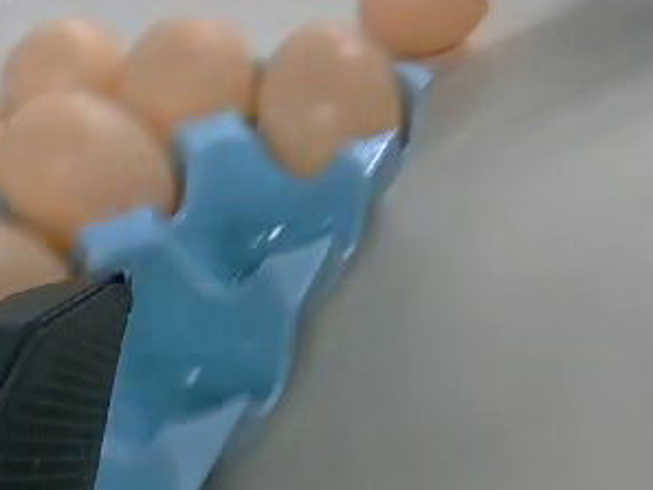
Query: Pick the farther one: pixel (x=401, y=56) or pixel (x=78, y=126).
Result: pixel (x=401, y=56)
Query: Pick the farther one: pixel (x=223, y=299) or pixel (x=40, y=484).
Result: pixel (x=223, y=299)
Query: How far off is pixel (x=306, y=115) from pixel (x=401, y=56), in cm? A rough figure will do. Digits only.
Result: 8
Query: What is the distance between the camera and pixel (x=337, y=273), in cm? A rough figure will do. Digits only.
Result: 22
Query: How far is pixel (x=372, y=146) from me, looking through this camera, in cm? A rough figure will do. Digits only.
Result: 23
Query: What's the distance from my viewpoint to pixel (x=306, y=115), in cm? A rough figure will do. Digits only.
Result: 25
